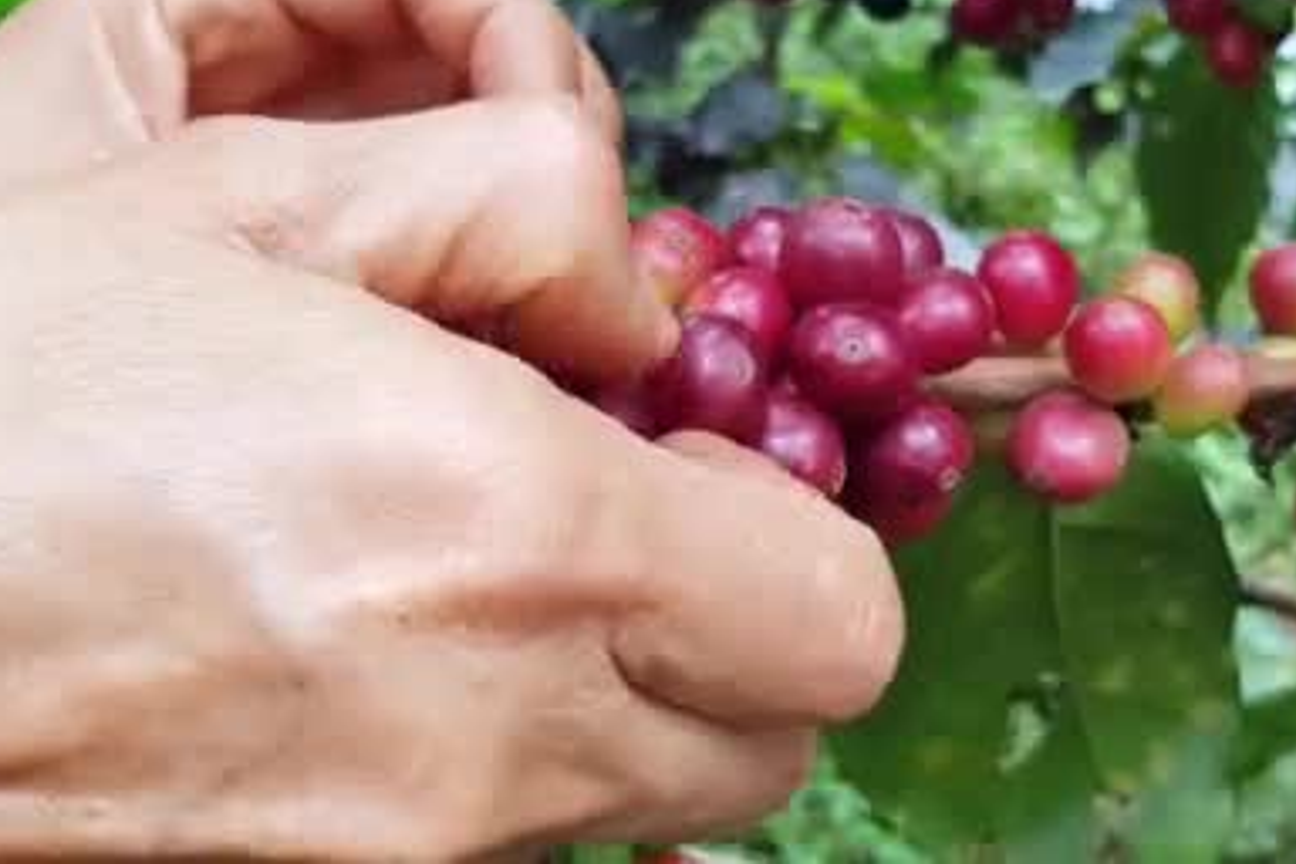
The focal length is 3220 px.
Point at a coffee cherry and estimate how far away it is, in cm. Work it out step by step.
Location: (842, 254)
Edges: (781, 248), (902, 261)
Size in the image = sqrt((902 - 781)^2 + (261 - 248)^2) = 122 px
Actual size: about 1.5 cm
Distance = focal length * actual size / size in the image = 3220 * 1.5 / 122 = 39.6 cm
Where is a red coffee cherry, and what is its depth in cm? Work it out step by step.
Location: (1068, 447)
Edges: (1014, 433), (1125, 464)
Size in the image = sqrt((1125 - 1014)^2 + (464 - 433)^2) = 115 px
Actual size: about 1.4 cm
Distance = focal length * actual size / size in the image = 3220 * 1.4 / 115 = 39.2 cm
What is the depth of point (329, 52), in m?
0.42
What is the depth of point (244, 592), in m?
0.30
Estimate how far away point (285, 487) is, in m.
0.30
